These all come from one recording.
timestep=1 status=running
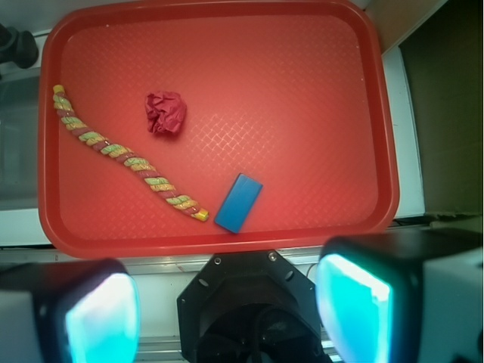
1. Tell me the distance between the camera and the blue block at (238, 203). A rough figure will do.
270 mm.
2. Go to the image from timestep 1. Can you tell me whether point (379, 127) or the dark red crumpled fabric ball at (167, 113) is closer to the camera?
The dark red crumpled fabric ball at (167, 113).
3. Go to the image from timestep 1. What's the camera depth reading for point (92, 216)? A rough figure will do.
278 mm.
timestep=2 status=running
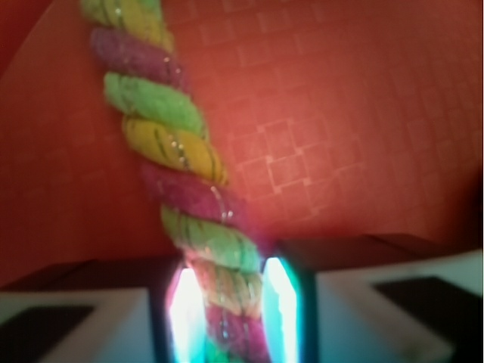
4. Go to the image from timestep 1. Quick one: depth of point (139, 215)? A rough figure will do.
280 mm.
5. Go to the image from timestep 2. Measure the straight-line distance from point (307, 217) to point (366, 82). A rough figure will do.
42 mm.
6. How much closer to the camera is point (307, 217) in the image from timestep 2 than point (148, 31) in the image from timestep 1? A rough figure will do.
229 mm.
